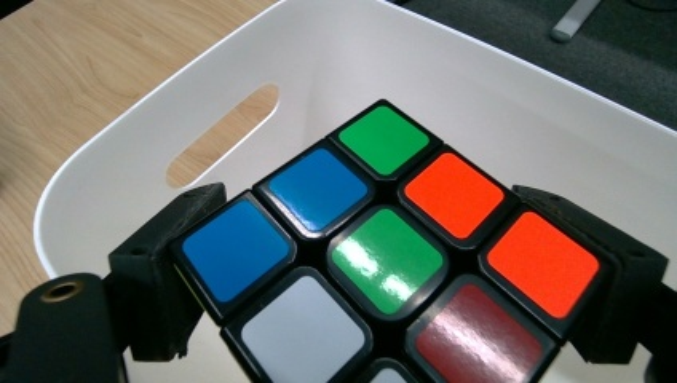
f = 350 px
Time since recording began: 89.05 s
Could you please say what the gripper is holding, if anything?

A scrambled puzzle cube

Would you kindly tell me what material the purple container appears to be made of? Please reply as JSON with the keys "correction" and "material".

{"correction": "The container is white, not purple.", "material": "It looks like smooth plastic."}

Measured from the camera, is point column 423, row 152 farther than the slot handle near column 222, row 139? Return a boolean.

False

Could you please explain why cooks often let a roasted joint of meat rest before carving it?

Resting helps the meat hold on to more of its juices when it is carved.

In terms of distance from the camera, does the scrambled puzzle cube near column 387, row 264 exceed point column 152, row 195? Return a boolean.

False

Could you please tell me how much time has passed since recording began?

89.05 seconds

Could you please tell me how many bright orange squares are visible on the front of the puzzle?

There are two bright orange squares visible.

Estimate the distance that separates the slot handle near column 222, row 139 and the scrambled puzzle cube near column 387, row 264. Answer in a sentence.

The estimated distance from the scrambled puzzle cube near column 387, row 264 to the slot handle near column 222, row 139 is 288 mm.

